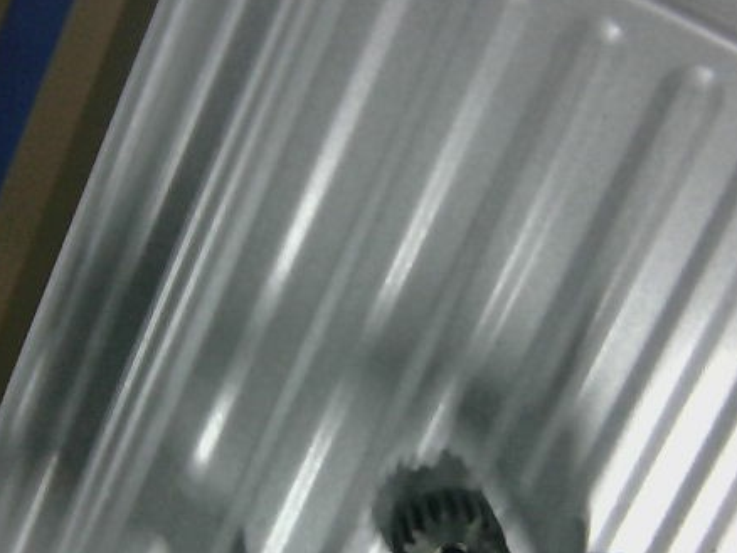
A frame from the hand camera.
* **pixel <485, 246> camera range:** 150 mm
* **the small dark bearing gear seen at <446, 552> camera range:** 149 mm
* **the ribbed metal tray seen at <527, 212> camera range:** 149 mm
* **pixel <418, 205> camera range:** 148 mm
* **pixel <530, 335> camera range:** 152 mm
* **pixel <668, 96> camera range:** 148 mm
